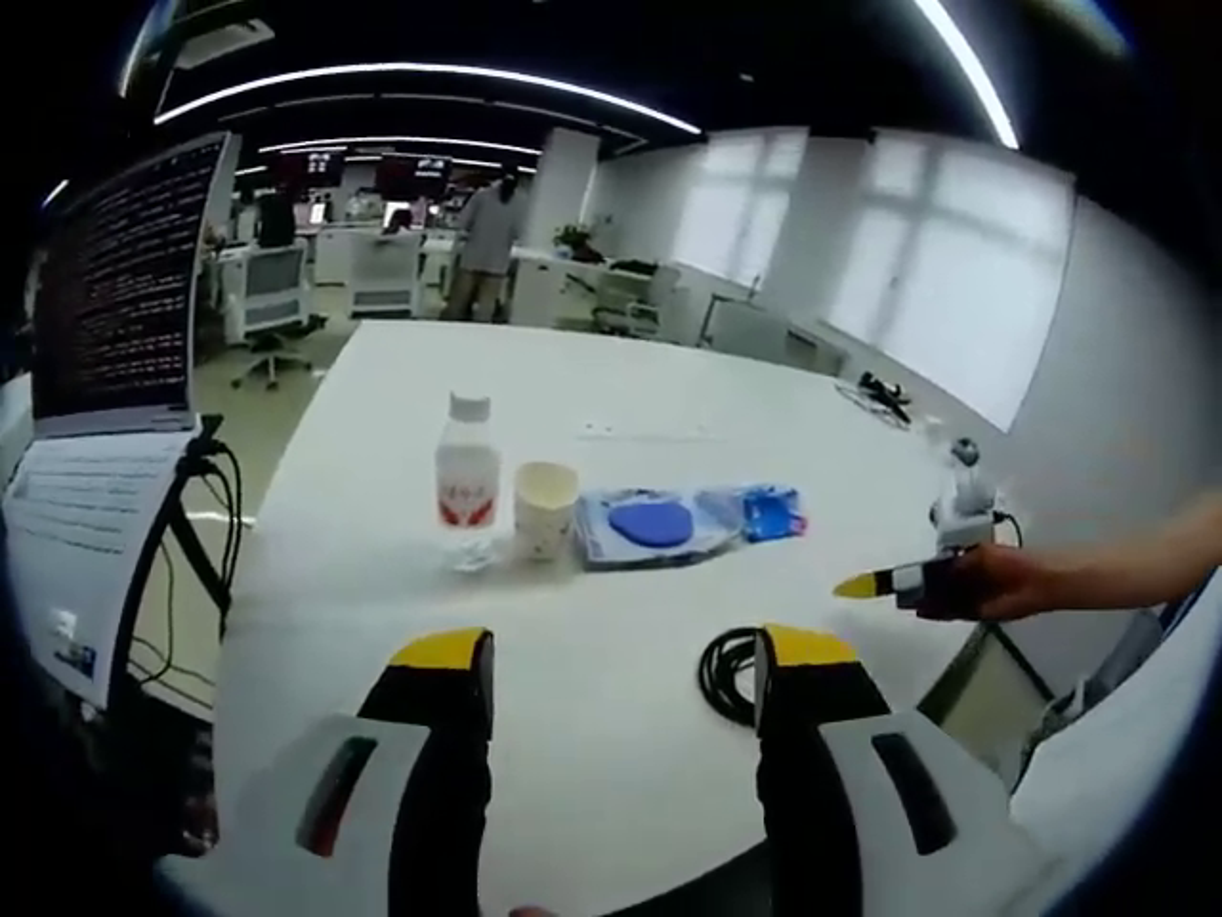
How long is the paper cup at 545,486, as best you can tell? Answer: 97 mm
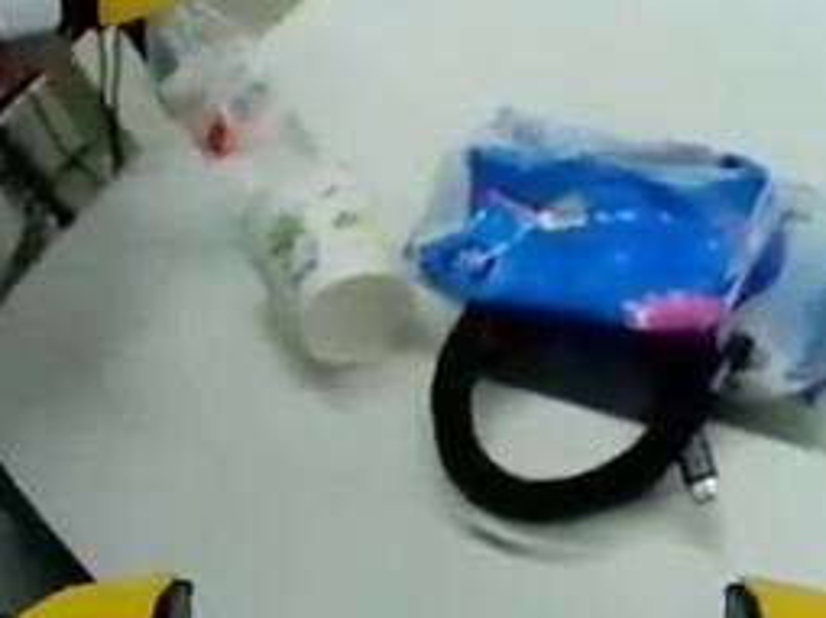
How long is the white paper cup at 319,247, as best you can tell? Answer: 100 mm
